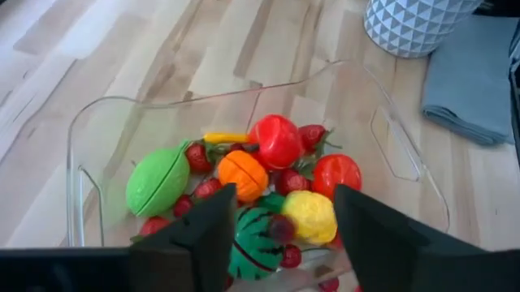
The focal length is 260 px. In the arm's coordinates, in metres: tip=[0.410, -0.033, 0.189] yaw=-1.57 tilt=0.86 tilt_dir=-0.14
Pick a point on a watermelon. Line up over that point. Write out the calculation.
Watermelon: pixel (253, 242)
Where the gripper would land: (251, 240)
Error right in the picture ≈ 0.001 m
Error up in the picture ≈ -0.001 m
Picture right, in the arm's axes = (cos(yaw), sin(yaw)) = (cos(-1.57), sin(-1.57)) = (0.001, -1.000)
Picture up, in the arm's axes = (-sin(yaw), cos(yaw)) = (1.000, 0.001)
Move = error right × picture right + error up × picture up = 0.001 × (0.001, -1.000) + (-0.001) × (1.000, 0.001) = (-0.001, -0.001) m
Goal = tip + move = (0.410, -0.033) + (-0.001, -0.001) = (0.409, -0.034) m
Distance to move = √((-0.001)² + (-0.001)²) = 0.001 m
Lined up before the move (within 0.02 m)? 0.001 < 0.02, so yes
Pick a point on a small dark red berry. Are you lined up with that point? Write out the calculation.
Small dark red berry: pixel (283, 229)
Where the gripper would land: (251, 240)
Error right in the picture ≈ 0.028 m
Error up in the picture ≈ 0.012 m
Picture right, in the arm's axes = (cos(yaw), sin(yaw)) = (cos(-1.57), sin(-1.57)) = (0.001, -1.000)
Picture up, in the arm's axes = (-sin(yaw), cos(yaw)) = (1.000, 0.001)
Move = error right × picture right + error up × picture up = 0.028 × (0.001, -1.000) + 0.012 × (1.000, 0.001) = (0.012, -0.028) m
Goal = tip + move = (0.410, -0.033) + (0.012, -0.028) = (0.422, -0.061) m
Distance to move = √(0.012² + (-0.028)²) = 0.030 m
Lined up (within 0.02 m)? 0.030 ≥ 0.02, so no
